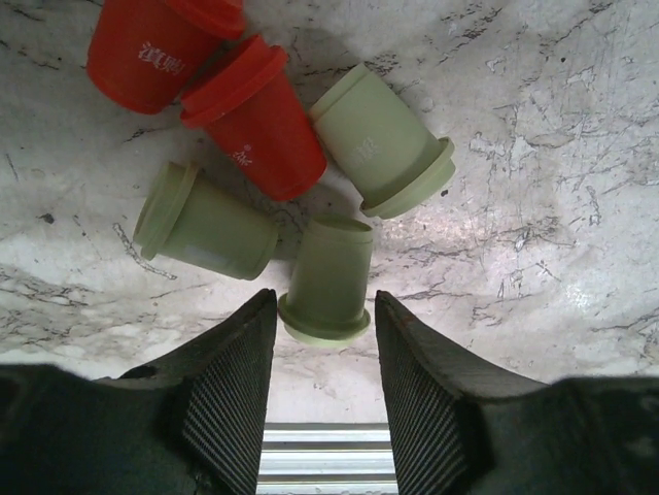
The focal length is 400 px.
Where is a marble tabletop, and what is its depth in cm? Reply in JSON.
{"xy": [535, 206], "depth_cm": 16.2}
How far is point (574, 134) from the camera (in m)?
0.148
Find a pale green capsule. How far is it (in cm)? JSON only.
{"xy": [327, 270], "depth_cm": 14.0}
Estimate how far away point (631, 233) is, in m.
0.169
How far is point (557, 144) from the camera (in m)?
0.150
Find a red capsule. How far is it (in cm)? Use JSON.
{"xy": [257, 129], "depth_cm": 11.5}
